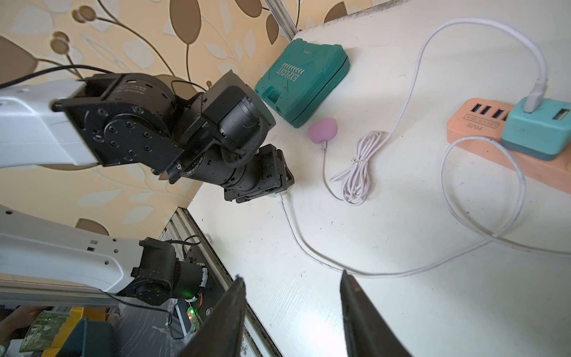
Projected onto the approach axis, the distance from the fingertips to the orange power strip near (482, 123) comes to 0.167m.
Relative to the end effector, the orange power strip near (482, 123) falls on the right.
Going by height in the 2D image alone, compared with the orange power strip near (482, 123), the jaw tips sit lower.
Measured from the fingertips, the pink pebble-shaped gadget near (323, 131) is 0.359m away.
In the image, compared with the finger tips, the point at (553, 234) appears higher.
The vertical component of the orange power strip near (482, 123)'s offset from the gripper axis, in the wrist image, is 0.035m up.
